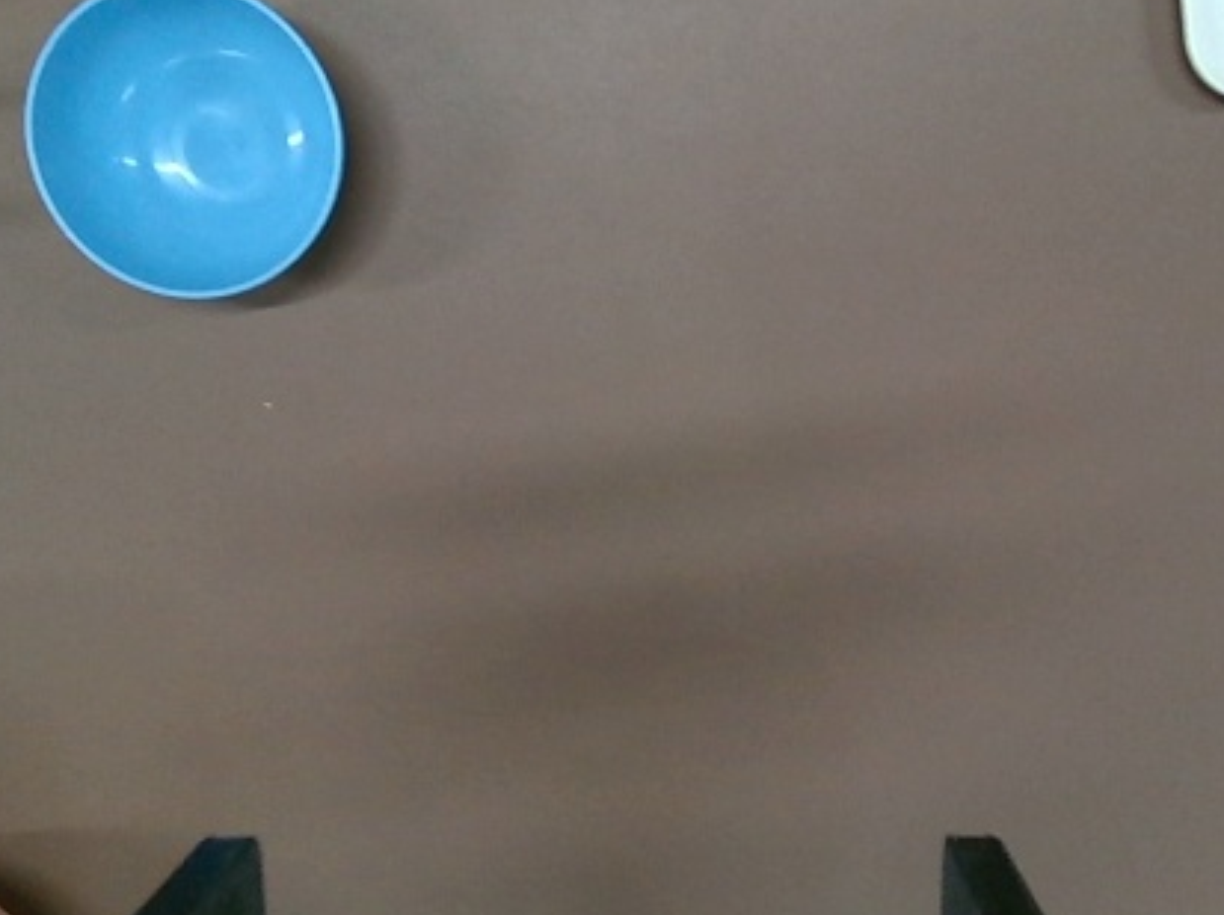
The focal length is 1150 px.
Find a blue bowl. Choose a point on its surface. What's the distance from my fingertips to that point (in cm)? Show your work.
Where the fingertips would meet: pixel (606, 861), depth: about 16.4 cm
Blue bowl: pixel (185, 146), depth: about 53.0 cm
Ahead = object depth - fingertip depth = 53.0 - 16.4 = 36.6 cm
Right of the fingertips: about -21.9 cm
Down from the fingertips: about -19.3 cm
Straight-line distance = sqrt(ahead^2 + right^2 + down^2) = sqrt(36.6^2 + (-21.9)^2 + (-19.3)^2) = 46.8 cm
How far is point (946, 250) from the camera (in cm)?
55.3
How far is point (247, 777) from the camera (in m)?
0.60
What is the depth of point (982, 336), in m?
0.56
